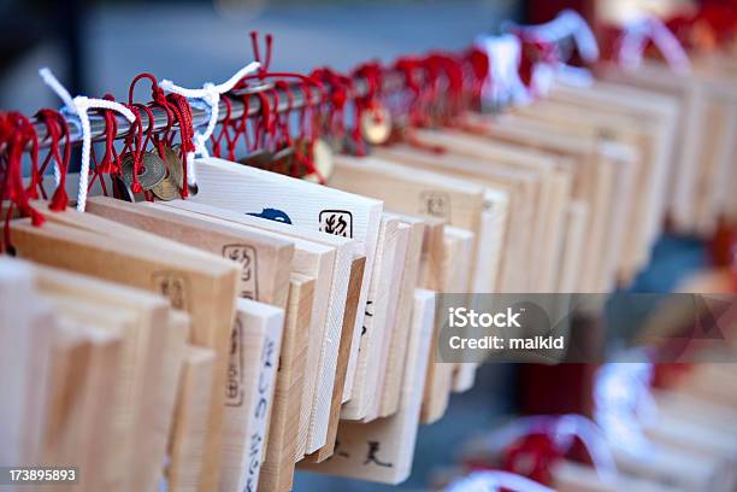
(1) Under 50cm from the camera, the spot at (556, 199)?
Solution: No.
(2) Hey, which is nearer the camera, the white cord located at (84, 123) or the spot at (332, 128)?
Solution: white cord located at (84, 123)
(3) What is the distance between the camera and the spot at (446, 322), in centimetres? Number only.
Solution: 75.9
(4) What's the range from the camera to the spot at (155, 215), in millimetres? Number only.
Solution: 638
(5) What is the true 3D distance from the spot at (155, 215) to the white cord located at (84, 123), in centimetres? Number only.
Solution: 4.7
